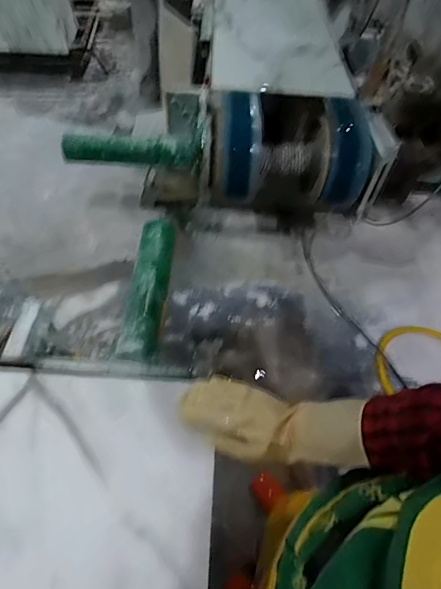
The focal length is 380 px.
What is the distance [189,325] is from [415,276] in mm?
1077

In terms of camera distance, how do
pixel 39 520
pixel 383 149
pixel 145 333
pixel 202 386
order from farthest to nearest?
pixel 383 149 → pixel 145 333 → pixel 202 386 → pixel 39 520

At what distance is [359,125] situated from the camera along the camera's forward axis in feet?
3.67

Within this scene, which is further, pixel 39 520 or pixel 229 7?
pixel 229 7

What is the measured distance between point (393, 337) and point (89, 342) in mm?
1190

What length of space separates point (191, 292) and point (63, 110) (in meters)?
1.57

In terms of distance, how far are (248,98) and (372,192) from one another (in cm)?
48.2

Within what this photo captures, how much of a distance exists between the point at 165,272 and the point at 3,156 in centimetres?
177.9

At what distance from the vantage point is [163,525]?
0.48 m

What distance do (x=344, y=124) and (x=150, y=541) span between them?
3.628 ft

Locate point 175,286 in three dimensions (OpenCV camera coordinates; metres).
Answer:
(-0.194, -0.033, 1.637)

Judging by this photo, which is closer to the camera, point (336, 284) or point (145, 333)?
point (145, 333)

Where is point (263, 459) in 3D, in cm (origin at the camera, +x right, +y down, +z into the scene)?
(5.7, 21.8, 49.9)

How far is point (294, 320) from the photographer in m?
1.65

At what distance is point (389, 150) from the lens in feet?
3.54

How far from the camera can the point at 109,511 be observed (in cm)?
49.0

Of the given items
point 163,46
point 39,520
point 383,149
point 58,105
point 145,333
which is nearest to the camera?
point 39,520

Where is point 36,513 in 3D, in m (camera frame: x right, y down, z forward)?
(-0.237, 0.282, 0.486)

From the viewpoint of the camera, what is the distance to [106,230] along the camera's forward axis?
5.833 feet

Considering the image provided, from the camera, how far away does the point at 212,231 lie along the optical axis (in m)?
1.81

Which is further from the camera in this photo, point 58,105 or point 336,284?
point 58,105

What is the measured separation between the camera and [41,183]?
2.07 m

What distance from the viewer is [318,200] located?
1254mm
